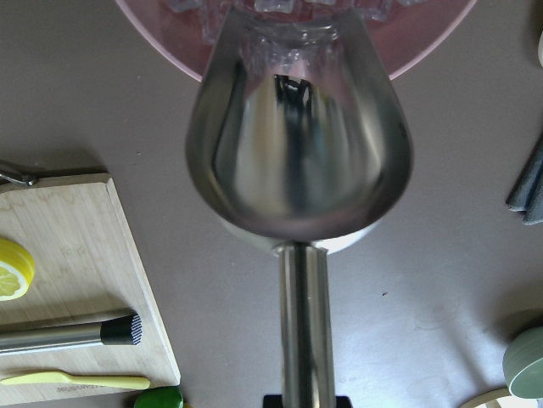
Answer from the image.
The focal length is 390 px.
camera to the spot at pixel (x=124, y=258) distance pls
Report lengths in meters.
0.382 m.
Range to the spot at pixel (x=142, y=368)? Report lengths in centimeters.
49.1 cm.
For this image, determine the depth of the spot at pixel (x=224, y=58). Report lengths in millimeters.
174 mm.
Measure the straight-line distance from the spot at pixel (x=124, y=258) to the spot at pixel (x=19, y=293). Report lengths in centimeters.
9.8 cm.
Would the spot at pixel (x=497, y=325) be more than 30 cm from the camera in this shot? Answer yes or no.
Yes.
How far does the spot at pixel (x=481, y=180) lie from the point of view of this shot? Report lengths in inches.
15.3 in.
